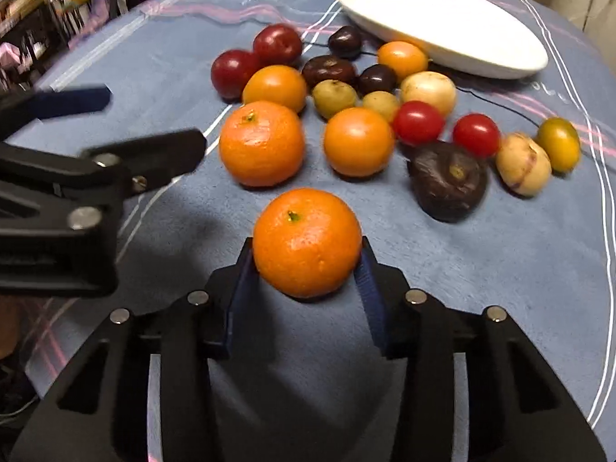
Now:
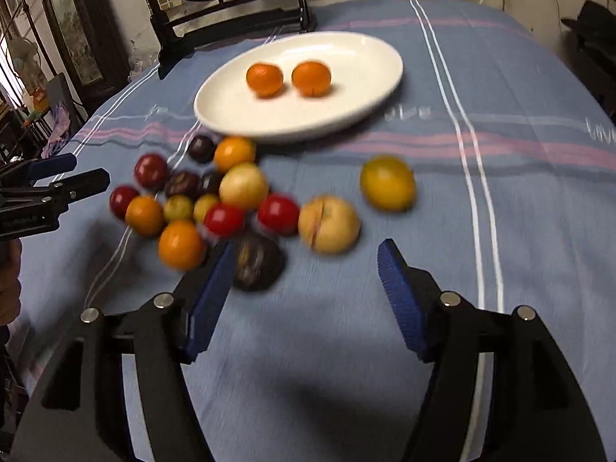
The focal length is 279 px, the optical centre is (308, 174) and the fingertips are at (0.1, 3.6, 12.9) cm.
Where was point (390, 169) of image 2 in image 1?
[567, 133]
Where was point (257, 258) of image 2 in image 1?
[476, 177]
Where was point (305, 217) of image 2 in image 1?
[517, 150]
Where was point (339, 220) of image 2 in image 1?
[546, 164]
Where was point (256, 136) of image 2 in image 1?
[426, 50]
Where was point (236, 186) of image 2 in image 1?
[436, 91]
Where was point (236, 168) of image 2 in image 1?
[426, 72]
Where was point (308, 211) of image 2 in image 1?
[517, 143]
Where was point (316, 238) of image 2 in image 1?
[528, 174]
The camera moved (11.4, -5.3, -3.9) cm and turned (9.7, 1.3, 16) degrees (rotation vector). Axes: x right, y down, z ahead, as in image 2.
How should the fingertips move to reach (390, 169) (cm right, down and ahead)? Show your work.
In image 1: (567, 133)
Lens distortion: too large to triangulate
Estimated depth ≈ 17.9 cm
Right of the camera = (x - centre x) · depth / focal length = (390 - 308) · 17.9 / 279 = 5.3 cm
Down from the camera = (y - centre y) · depth / focal length = (169 - 174) · 17.9 / 279 = -0.3 cm
From the fingertips = (right, down, depth) - fingertips = (5.3, -0.3, 17.9) - (0.1, 3.6, 12.9) = (5.2, -3.9, 5.0) cm
Is that point where the fingertips would close? no
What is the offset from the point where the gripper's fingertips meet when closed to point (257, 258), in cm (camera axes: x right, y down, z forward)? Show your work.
In image 1: (476, 177)
Lens distortion: too large to triangulate
Estimated depth ≈ 16.7 cm
Right of the camera ≈ -3.2 cm
Down from the camera ≈ 5.2 cm
From the fingertips = (right, down, depth) - fingertips = (-3.2, 5.2, 16.7) - (0.1, 3.6, 12.9) = (-3.3, 1.6, 3.8) cm
Is that point where the fingertips would close? no
